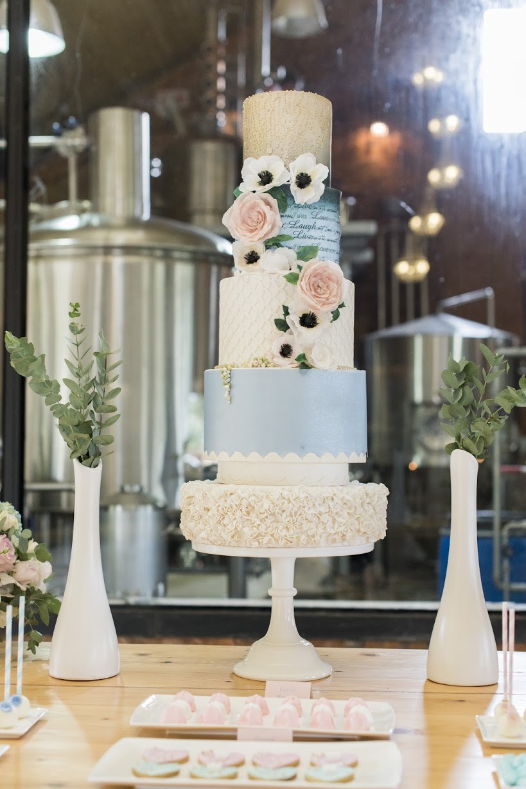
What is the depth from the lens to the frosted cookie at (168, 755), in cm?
128.5
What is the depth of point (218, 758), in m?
1.28
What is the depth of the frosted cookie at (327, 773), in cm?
124.1
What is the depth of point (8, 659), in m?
1.62
